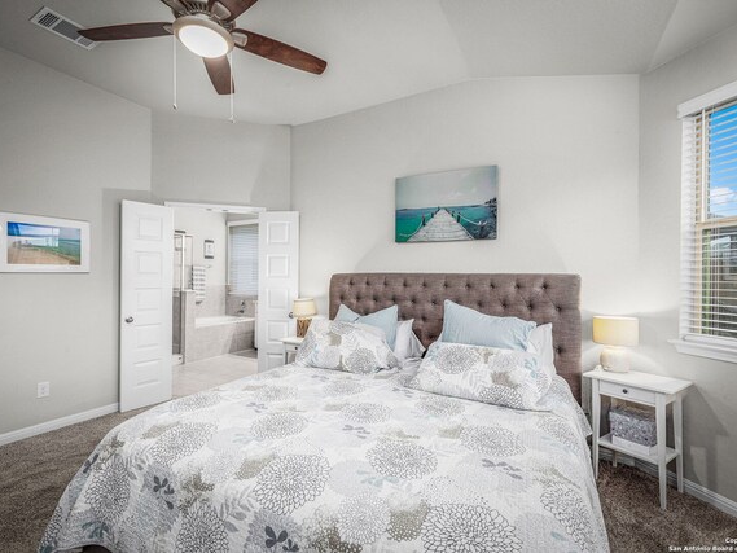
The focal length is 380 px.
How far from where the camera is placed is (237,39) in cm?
211

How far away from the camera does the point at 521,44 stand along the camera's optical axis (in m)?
2.57

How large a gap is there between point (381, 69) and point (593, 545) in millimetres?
3191

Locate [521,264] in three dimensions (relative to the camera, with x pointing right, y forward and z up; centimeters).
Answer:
(122, 304, 9)

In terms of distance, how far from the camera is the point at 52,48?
2.86 meters

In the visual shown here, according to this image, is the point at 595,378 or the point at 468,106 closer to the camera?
the point at 595,378

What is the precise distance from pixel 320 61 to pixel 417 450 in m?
2.36

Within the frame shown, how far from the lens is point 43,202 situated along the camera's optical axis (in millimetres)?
3116

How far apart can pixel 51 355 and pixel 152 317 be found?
2.74 ft

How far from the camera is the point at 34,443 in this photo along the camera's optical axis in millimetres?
2934

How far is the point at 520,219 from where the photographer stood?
3048 mm

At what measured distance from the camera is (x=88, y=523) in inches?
60.5

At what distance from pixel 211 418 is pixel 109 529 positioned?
0.54 m

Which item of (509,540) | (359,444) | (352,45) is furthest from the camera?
(352,45)

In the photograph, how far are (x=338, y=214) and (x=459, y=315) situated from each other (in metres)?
1.85

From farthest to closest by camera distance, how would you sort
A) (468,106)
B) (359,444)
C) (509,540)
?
(468,106) → (359,444) → (509,540)

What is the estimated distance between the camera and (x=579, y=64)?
2670mm

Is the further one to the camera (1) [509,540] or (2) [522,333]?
(2) [522,333]

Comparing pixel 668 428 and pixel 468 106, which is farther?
pixel 468 106

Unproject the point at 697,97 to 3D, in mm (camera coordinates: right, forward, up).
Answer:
(2011, 2343, 1094)

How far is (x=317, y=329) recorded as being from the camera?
2862 mm

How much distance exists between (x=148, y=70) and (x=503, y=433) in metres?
3.70

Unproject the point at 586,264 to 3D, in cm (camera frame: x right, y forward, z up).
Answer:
(160, 281, 9)
